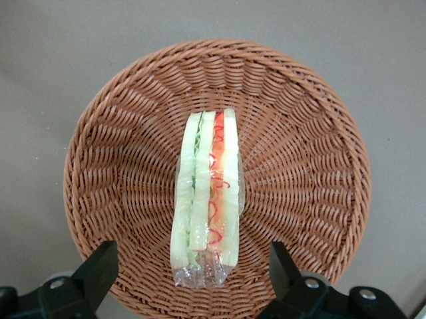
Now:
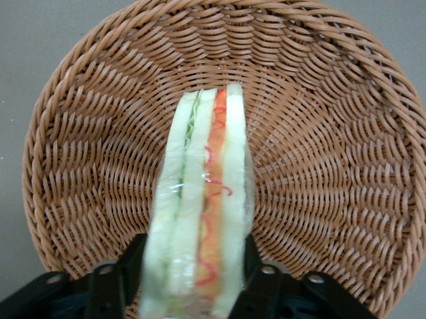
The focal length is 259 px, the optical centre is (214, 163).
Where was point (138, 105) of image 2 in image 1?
[154, 120]
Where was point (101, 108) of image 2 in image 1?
[126, 122]
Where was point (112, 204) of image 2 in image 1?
[127, 198]
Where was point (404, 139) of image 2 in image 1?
[347, 153]
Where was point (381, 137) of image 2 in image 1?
[333, 151]
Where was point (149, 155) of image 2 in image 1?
[160, 159]
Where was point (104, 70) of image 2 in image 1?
[133, 94]
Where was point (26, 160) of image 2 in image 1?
[69, 159]
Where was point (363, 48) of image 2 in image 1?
[319, 90]
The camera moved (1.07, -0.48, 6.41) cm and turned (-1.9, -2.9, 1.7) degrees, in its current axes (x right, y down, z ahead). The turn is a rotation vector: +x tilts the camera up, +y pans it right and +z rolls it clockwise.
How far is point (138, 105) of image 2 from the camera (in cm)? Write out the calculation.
Match in image 1: (154, 120)
Lens distortion: small
Without the rotation = (154, 120) rotated by (1.9, 2.9, -1.7) degrees = (166, 113)
Shift in x = 166 - 138 = 28 px
Pixels from centre = 166 - 214 = -48 px
Depth = (focal length * move right - pixels from centre * move ahead) / shift = (259 * 1.07 - (-48) * 6.41) / 28 = (277.13 - (-307.68)) / 28 = 584.81 / 28 = 20.9 cm
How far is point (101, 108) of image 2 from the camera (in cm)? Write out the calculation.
Match in image 1: (126, 122)
Lens distortion: small
Without the rotation = (126, 122) rotated by (1.9, 2.9, -1.7) degrees = (139, 116)
Shift in x = 139 - 101 = 38 px
Pixels from centre = 139 - 214 = -75 px
Depth = (focal length * move right - pixels from centre * move ahead) / shift = (259 * 1.07 - (-75) * 6.41) / 38 = (277.13 - (-480.75)) / 38 = 757.88 / 38 = 19.9 cm
